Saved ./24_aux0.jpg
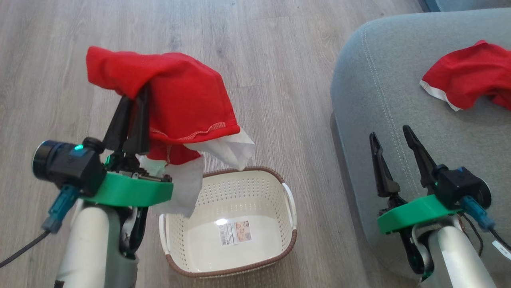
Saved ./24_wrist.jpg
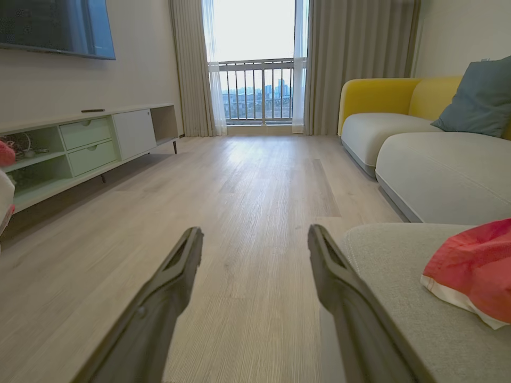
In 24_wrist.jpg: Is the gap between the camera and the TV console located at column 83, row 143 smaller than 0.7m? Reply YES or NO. NO
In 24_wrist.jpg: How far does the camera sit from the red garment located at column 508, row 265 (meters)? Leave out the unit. 0.25
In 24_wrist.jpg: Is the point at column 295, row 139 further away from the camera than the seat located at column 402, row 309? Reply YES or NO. YES
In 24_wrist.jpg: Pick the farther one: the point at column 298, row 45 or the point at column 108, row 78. point at column 298, row 45
